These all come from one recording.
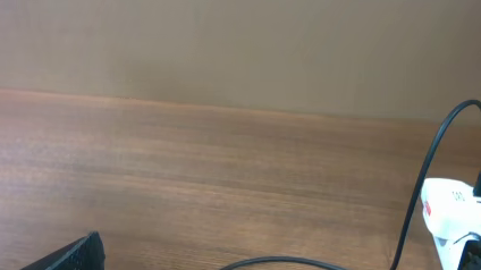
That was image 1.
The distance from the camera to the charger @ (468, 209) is 31.1 cm.
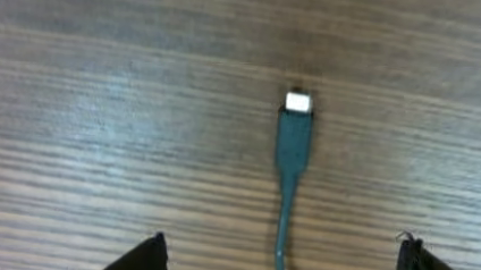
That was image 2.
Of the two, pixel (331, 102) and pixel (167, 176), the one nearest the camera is pixel (331, 102).
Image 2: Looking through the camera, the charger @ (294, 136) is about 13.1 cm away.
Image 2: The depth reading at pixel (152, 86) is 13.2 cm.
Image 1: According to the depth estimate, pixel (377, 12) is 54.0 cm from the camera.
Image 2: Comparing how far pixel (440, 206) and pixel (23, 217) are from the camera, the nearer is pixel (440, 206).
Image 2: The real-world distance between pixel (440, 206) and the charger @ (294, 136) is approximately 6.6 cm.
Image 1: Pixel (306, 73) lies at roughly 60.8 cm from the camera.
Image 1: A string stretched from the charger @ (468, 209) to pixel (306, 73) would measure 35.5 cm.
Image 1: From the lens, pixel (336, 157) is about 50.3 cm away.
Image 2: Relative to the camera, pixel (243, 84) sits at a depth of 12.6 cm.
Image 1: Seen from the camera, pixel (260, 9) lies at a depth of 57.8 cm.
